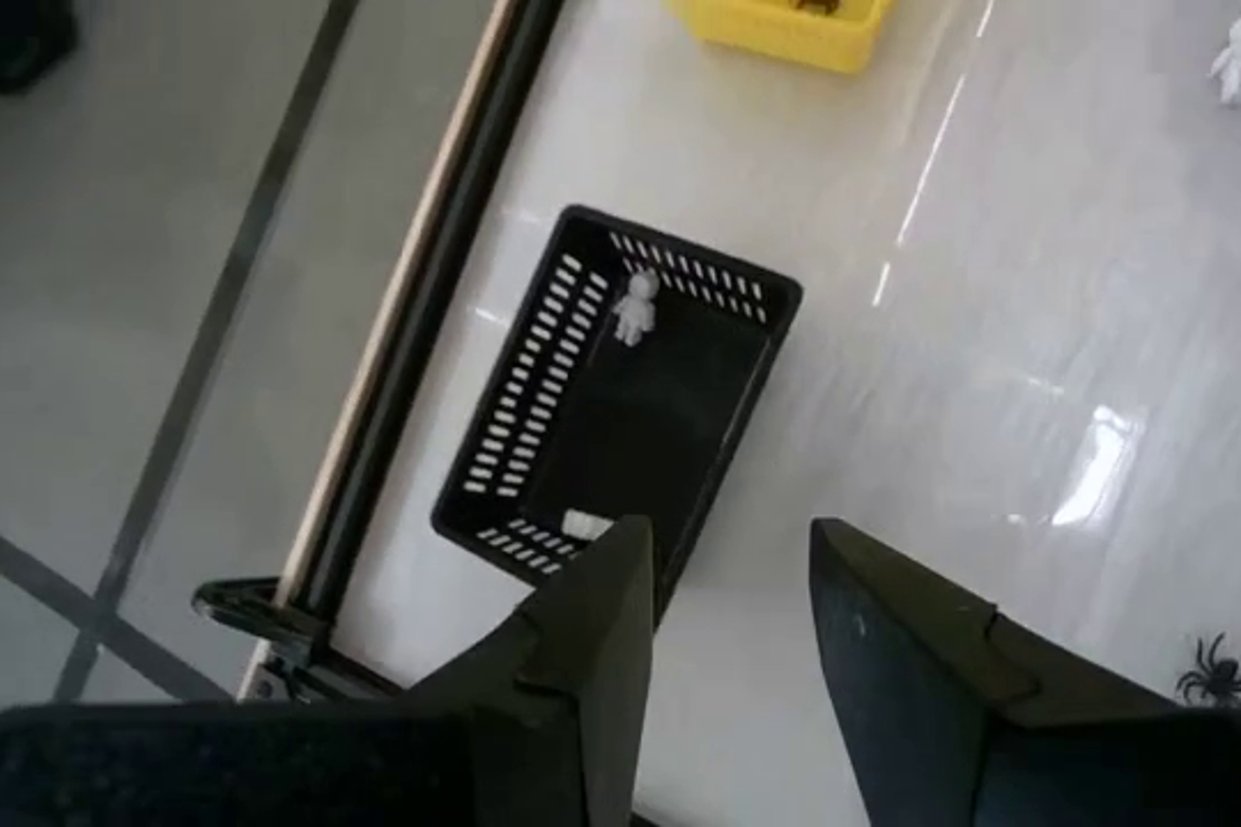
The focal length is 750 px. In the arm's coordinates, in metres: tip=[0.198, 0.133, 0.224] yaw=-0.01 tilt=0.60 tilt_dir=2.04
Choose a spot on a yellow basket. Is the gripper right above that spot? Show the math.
Yellow basket: at (784, 42)
Spot straight below the gripper: (850, 550)
Offset right in the image ≈ -0.015 m
Offset up in the image ≈ 0.225 m
Image right, in the arm's axes = (cos(yaw), sin(yaw)) = (cos(-0.01), sin(-0.01)) = (1.000, -0.010)
Image up, in the arm's axes = (-sin(yaw), cos(yaw)) = (0.010, 1.000)
Move = offset right × image right + offset up × image up = -0.015 × (1.000, -0.010) + 0.225 × (0.010, 1.000) = (-0.013, 0.225) m
Target = tip + move = (0.198, 0.133) + (-0.013, 0.225) = (0.185, 0.358) m
Distance to move = √((-0.013)² + 0.225²) = 0.225 m
Lined up (within 0.02 m)? 0.225 ≥ 0.02, so no
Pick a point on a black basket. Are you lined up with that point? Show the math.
Black basket: at (610, 421)
Spot straight below the gripper: (850, 550)
Offset right in the image ≈ -0.109 m
Offset up in the image ≈ 0.061 m
Image right, in the arm's axes = (cos(yaw), sin(yaw)) = (cos(-0.01), sin(-0.01)) = (1.000, -0.010)
Image up, in the arm's axes = (-sin(yaw), cos(yaw)) = (0.010, 1.000)
Move = offset right × image right + offset up × image up = -0.109 × (1.000, -0.010) + 0.061 × (0.010, 1.000) = (-0.108, 0.062) m
Target = tip + move = (0.198, 0.133) + (-0.108, 0.062) = (0.090, 0.195) m
Distance to move = √((-0.108)² + 0.062²) = 0.125 m
Lined up (within 0.02 m)? 0.125 ≥ 0.02, so no
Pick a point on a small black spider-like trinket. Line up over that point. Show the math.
Small black spider-like trinket: at (1219, 688)
Spot straight below the gripper: (850, 550)
Offset right in the image ≈ 0.135 m
Offset up in the image ≈ -0.053 m
Image right, in the arm's axes = (cos(yaw), sin(yaw)) = (cos(-0.01), sin(-0.01)) = (1.000, -0.010)
Image up, in the arm's axes = (-sin(yaw), cos(yaw)) = (0.010, 1.000)
Move = offset right × image right + offset up × image up = 0.135 × (1.000, -0.010) + (-0.053) × (0.010, 1.000) = (0.134, -0.054) m
Target = tip + move = (0.198, 0.133) + (0.134, -0.054) = (0.332, 0.079) m
Distance to move = √(0.134² + (-0.054)²) = 0.144 m
Lined up to begin with (within 0.02 m)? 0.144 ≥ 0.02, so no
